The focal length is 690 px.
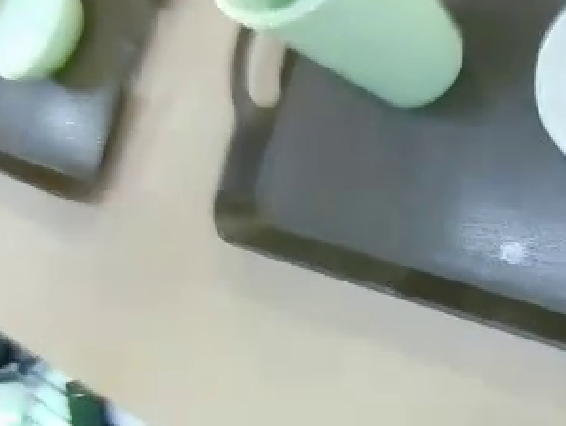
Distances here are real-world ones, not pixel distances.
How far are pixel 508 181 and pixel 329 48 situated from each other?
5.51 inches

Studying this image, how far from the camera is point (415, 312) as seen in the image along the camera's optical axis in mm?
421

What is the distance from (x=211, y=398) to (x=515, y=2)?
35.0 cm

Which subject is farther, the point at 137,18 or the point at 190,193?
the point at 137,18

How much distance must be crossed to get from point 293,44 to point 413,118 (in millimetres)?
130

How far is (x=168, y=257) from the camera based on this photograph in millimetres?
546

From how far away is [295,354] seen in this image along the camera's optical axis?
18.33 inches

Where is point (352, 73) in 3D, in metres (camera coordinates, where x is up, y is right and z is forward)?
(0.078, 0.037, 0.381)

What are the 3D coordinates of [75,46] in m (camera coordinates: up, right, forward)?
(0.163, -0.205, 0.643)

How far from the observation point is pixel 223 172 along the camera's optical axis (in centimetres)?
49.1

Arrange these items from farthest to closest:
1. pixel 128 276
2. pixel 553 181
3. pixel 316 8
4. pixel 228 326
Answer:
pixel 128 276
pixel 228 326
pixel 553 181
pixel 316 8

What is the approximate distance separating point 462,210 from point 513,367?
0.330ft

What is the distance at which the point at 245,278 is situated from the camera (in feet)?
1.637

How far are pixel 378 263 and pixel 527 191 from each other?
0.104m

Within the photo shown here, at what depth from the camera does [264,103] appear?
515 millimetres

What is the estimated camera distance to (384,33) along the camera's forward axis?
1.127ft

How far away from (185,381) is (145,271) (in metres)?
0.098

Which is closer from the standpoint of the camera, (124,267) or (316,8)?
(316,8)

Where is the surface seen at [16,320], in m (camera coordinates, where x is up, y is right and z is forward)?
(-0.100, -0.271, 0.656)

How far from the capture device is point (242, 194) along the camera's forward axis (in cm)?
49.7

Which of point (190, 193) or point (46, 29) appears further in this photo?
point (46, 29)

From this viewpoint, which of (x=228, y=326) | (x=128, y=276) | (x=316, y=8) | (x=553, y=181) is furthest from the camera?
(x=128, y=276)

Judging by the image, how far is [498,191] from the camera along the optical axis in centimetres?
40.0
